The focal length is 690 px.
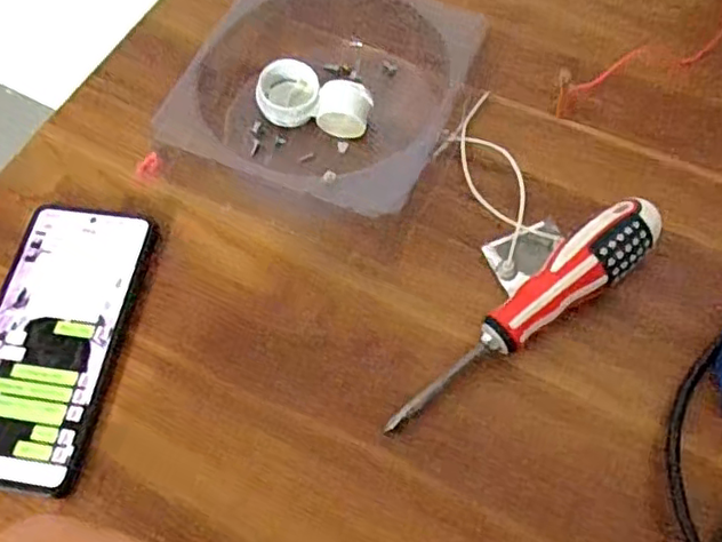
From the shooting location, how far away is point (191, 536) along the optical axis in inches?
13.51

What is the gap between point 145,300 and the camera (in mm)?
403

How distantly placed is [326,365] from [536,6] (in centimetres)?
30.7

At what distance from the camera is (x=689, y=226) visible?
15.69 inches

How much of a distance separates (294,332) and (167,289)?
3.20 inches

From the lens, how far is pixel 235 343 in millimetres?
391

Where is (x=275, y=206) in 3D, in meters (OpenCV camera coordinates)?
(-0.053, -0.040, 0.426)

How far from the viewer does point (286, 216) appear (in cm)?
42.3

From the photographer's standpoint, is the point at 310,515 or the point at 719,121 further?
the point at 719,121

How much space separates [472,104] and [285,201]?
5.40 inches

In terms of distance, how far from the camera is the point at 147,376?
37.9 cm

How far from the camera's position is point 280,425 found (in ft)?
1.213

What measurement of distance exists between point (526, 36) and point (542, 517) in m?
0.324

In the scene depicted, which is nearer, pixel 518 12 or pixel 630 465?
pixel 630 465

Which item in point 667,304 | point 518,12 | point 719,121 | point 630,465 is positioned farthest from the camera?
point 518,12

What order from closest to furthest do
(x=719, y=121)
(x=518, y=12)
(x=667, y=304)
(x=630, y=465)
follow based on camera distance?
(x=630, y=465), (x=667, y=304), (x=719, y=121), (x=518, y=12)

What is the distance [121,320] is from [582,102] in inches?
12.52

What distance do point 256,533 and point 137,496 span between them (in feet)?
0.209

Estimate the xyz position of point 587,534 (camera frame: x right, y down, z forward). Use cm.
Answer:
(11.0, 12.8, 33.5)

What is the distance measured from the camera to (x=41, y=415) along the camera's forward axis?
0.367 metres

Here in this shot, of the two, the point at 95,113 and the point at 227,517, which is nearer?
the point at 227,517

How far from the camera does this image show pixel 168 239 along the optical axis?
1.388ft

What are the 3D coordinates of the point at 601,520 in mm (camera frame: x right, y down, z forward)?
(118, 122, 337)
